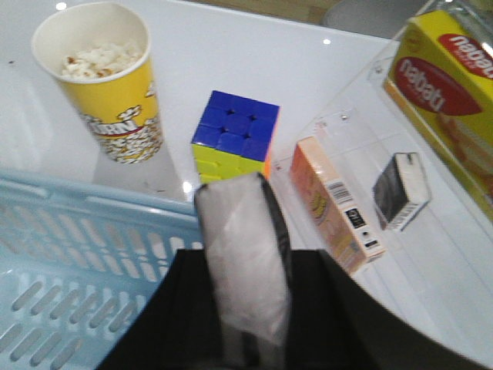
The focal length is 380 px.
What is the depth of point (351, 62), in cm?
65.2
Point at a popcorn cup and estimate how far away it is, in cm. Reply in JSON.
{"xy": [108, 85], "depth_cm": 37.2}
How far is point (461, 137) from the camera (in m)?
0.339
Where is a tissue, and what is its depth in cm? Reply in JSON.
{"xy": [239, 223], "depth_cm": 10.0}
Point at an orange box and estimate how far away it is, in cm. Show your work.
Position in the image: (335, 200)
Edges: (295, 150), (364, 263)
Size in the image = sqrt((364 - 295)**2 + (263 - 150)**2) = 132 px
Physical size ~ 15.5 cm
Depth = focal length * physical size / size in the image = 380 * 15.5 / 132 = 44.6 cm
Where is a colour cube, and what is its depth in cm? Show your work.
Position in the image: (232, 135)
Edges: (194, 134), (270, 146)
Size in the image = sqrt((270 - 194)**2 + (146 - 134)**2) = 77 px
Physical size ~ 9.0 cm
Depth = focal length * physical size / size in the image = 380 * 9.0 / 77 = 44.4 cm
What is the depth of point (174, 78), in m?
0.609
